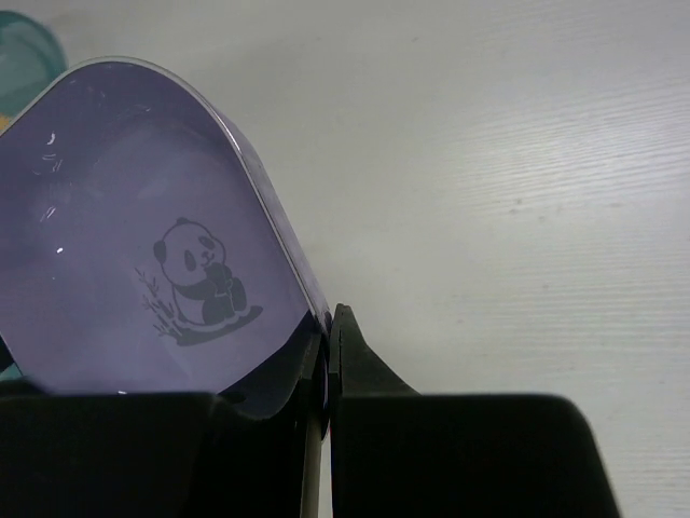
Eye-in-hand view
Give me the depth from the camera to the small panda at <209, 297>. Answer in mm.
It's 177 mm away.
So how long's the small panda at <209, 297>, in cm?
Maybe 4.6 cm.
